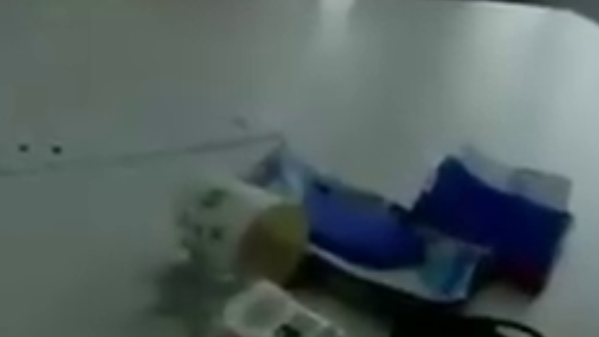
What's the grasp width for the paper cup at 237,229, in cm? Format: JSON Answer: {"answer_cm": 6.2}
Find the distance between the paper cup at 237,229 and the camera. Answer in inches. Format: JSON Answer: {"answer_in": 14.0}
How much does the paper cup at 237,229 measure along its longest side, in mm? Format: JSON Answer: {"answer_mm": 94}
